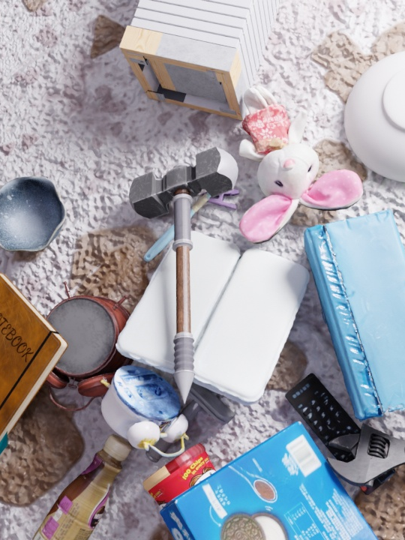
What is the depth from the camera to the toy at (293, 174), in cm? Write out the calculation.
Opposite edges: (259, 86), (259, 243)
Actual span across the line of sight: about 20.0 cm
Span in the image = 243 - 86 = 157 px
Focal length: about 690 px
Depth = focal length * actual span / span in the image = 690 * 20.0 / 157 = 87.9 cm
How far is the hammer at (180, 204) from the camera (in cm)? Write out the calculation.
Opposite edges: (230, 155), (180, 395)
Actual span across the line of sight: about 29.3 cm
Span in the image = sqrt((230 - 180)^2 + (395 - 155)^2) = 245 px
Depth = focal length * actual span / span in the image = 690 * 29.3 / 245 = 82.5 cm
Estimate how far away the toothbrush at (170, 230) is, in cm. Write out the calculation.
Opposite edges: (208, 194), (144, 261)
Actual span across the line of sight: about 12.3 cm
Span in the image = sqrt((208 - 144)^2 + (261 - 194)^2) = 93 px
Depth = focal length * actual span / span in the image = 690 * 12.3 / 93 = 91.3 cm
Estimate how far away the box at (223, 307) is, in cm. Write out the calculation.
Opposite edges: (148, 284), (286, 341)
Actual span across the line of sight: about 18.2 cm
Span in the image = sqrt((286 - 148)^2 + (341 - 284)^2) = 149 px
Depth = focal length * actual span / span in the image = 690 * 18.2 / 149 = 84.3 cm
